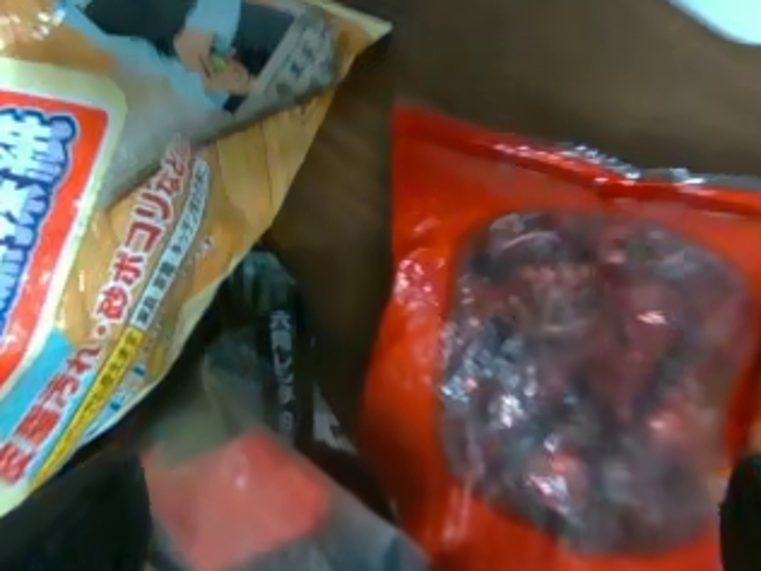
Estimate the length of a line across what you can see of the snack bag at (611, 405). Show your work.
Actual span ≈ 9.2 cm
Edges: (373, 361), (744, 430)
Apparent span = sqrt((744 - 373)^2 + (430 - 361)^2) = 377 px
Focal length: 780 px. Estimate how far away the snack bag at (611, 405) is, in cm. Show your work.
Distance = focal length * actual span / apparent span = 780 * 9.2 / 377 = 19.0 cm
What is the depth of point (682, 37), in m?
0.24
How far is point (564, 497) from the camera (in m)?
0.17
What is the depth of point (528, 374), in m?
0.18
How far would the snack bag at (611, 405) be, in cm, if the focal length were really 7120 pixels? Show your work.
Distance = focal length * actual span / apparent span = 7120 * 9.2 / 377 = 173.8 cm
